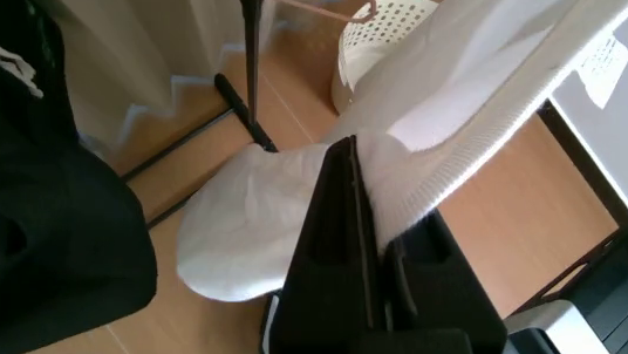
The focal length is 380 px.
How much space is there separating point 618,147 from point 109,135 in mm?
1665

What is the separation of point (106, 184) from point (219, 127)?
747 mm

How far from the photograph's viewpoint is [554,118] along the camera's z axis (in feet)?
4.671

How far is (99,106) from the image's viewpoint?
0.990 meters

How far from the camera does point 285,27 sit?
1.356 meters

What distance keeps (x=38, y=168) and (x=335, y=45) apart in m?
1.143

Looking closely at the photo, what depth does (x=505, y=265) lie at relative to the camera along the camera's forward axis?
1352 mm

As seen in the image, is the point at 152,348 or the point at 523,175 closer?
the point at 152,348

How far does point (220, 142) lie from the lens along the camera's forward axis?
4.202ft

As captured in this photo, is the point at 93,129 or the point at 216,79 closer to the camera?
the point at 93,129

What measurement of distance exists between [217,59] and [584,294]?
1.140 m

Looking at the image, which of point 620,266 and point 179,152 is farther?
point 179,152

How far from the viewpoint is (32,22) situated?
572mm

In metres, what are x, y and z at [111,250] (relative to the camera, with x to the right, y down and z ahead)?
(-0.273, 0.099, 0.535)

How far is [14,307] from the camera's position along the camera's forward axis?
37.1cm

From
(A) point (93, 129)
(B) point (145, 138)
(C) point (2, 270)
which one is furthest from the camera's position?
(B) point (145, 138)

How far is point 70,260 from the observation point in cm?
45.9

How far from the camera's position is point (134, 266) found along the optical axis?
0.568 metres

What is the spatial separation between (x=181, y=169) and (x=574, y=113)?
1.406 metres

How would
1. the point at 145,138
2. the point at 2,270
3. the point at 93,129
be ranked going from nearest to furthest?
1. the point at 2,270
2. the point at 93,129
3. the point at 145,138

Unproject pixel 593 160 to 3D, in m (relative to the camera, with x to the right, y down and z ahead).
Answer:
(1.052, -0.064, 1.378)

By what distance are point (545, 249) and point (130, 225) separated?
1.398m

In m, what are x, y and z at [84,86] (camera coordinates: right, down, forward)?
(-0.516, -0.206, 0.886)
